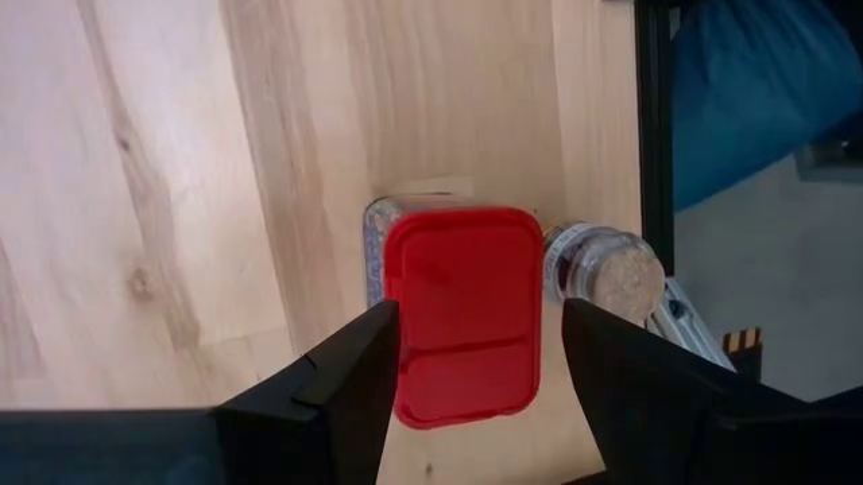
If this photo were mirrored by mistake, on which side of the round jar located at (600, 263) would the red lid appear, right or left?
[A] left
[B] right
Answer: B
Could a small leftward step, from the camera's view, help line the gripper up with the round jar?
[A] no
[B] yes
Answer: A
